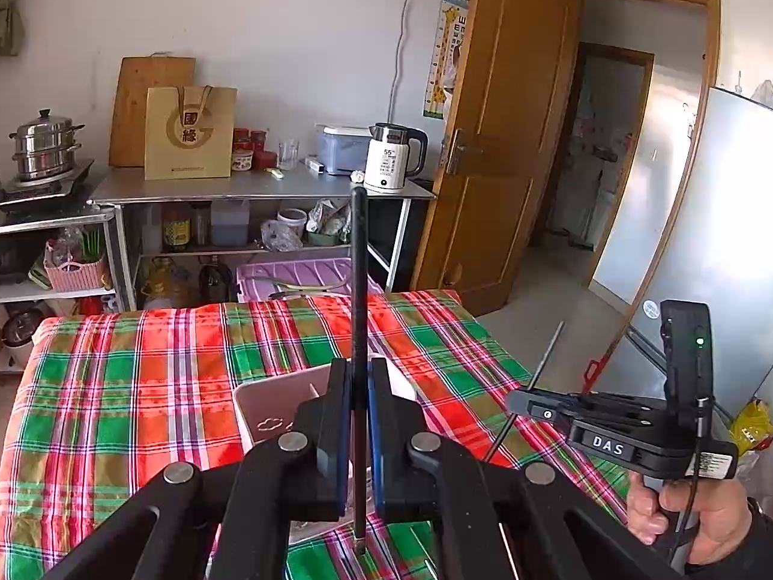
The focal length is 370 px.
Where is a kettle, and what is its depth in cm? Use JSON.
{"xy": [390, 149], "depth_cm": 121.8}
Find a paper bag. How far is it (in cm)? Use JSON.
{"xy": [190, 122], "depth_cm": 105.6}
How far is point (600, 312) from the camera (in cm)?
233.0
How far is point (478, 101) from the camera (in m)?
1.270
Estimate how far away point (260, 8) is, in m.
1.158
